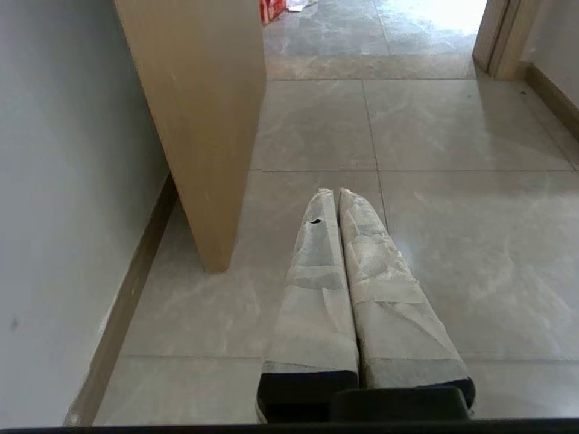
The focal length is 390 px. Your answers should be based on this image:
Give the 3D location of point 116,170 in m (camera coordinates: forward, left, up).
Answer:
(0.844, 0.364, 0.098)

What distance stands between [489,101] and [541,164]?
1.309ft

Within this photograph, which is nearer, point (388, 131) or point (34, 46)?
point (34, 46)

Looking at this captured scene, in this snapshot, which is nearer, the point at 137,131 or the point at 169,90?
the point at 169,90

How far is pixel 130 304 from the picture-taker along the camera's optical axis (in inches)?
34.35

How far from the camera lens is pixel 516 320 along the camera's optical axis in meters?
0.833

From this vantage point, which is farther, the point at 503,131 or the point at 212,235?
the point at 503,131

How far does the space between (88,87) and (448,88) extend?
1.340 m

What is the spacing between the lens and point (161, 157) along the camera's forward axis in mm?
1079

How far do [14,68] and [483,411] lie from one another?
0.940 metres

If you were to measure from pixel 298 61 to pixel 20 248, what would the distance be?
4.957 feet

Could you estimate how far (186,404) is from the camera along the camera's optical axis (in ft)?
2.441

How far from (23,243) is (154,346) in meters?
0.361

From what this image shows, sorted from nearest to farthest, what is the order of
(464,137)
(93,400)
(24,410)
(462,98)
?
(24,410)
(93,400)
(464,137)
(462,98)

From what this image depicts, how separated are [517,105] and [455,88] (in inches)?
9.52

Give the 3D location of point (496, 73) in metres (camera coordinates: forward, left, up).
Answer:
(1.598, -0.851, 0.589)

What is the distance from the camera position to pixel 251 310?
34.82 inches

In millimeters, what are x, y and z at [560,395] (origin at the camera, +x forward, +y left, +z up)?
(718, -510, -336)

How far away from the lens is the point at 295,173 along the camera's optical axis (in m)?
1.228

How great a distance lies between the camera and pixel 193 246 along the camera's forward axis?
1029 mm

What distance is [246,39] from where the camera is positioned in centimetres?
123.6

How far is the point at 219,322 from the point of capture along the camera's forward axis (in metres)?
0.868

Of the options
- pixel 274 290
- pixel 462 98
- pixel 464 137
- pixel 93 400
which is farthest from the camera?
pixel 462 98
